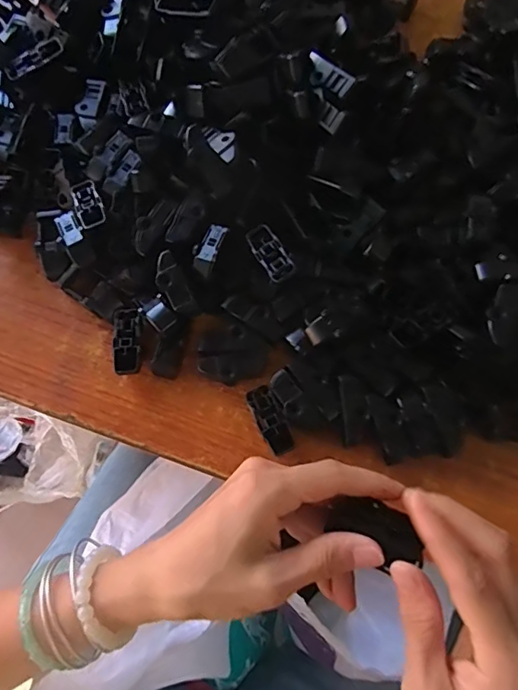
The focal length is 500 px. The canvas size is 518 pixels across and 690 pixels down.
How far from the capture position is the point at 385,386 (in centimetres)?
33.3

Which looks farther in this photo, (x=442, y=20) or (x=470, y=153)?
(x=442, y=20)

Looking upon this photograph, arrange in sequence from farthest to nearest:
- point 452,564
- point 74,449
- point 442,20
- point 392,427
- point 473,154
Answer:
point 74,449, point 442,20, point 473,154, point 392,427, point 452,564

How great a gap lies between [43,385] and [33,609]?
0.484ft

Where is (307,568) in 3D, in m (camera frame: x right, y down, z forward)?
(0.022, 0.104, 0.236)

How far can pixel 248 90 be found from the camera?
0.356 meters

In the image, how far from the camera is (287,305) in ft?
1.143

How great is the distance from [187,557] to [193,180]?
0.243m

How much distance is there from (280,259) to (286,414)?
0.337ft

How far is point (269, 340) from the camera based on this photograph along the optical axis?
340 millimetres

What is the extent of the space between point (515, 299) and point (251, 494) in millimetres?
213

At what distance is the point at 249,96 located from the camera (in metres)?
0.356

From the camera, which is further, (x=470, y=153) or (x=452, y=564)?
(x=470, y=153)

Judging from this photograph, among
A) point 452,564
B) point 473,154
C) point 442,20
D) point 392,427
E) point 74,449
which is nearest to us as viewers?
point 452,564

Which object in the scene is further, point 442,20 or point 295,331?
point 442,20

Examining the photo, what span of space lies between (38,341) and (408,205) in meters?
0.286

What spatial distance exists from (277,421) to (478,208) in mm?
198

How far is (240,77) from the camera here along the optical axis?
358 mm

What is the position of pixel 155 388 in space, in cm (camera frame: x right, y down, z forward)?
(-7.3, 3.0, 35.1)

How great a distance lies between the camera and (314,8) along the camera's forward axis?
0.391m

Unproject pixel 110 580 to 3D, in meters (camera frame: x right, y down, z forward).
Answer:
(-0.076, 0.120, 0.258)

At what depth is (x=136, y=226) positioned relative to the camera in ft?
1.132

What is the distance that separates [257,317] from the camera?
34.4 centimetres
